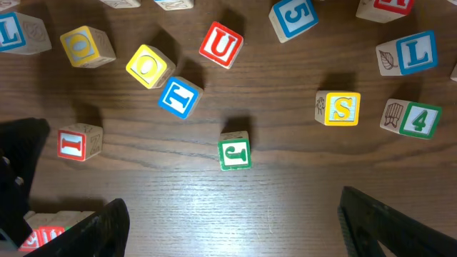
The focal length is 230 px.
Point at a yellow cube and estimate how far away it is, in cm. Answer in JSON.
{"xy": [89, 51], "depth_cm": 21.0}
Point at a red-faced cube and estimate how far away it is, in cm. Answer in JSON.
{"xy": [223, 43], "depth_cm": 20.1}
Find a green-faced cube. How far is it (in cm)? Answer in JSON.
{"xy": [233, 146], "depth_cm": 22.1}
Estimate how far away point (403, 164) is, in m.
0.24
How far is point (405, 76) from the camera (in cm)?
22.5
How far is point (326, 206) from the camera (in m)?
0.26
